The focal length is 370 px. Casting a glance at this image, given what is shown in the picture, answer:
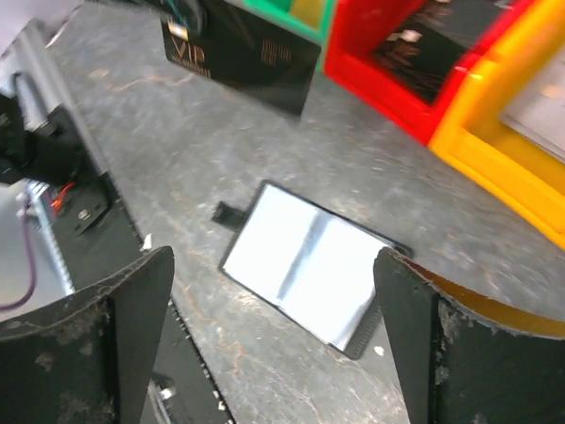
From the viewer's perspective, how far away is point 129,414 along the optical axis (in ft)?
0.34

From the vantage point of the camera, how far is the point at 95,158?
479 millimetres

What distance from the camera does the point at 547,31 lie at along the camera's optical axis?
238 millimetres

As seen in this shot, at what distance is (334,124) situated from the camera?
0.35m

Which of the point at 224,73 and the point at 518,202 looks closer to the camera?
the point at 224,73

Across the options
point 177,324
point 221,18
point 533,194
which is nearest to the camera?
point 221,18

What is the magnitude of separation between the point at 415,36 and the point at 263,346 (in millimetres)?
312

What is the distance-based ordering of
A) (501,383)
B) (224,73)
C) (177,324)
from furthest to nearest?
(177,324)
(224,73)
(501,383)

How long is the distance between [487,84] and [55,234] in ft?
1.66

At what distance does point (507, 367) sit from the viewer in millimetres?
65

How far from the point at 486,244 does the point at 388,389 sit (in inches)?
5.41

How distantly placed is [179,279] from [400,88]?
283mm

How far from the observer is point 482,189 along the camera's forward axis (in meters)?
0.29

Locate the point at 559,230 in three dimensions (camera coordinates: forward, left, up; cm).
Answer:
(23.9, -18.0, -1.2)

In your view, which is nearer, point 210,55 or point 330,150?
point 210,55

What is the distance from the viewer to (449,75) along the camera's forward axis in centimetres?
30.8

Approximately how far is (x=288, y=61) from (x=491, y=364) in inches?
5.91

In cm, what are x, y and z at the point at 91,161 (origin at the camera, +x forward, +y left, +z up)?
(47.5, 24.9, 6.6)

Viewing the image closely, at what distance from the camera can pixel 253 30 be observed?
170mm

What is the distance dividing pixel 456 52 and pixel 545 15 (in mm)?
86

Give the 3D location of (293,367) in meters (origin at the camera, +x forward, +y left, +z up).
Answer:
(0.326, -0.010, -0.138)

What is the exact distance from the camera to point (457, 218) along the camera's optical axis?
29.6 centimetres

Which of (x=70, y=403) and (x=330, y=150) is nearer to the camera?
(x=70, y=403)
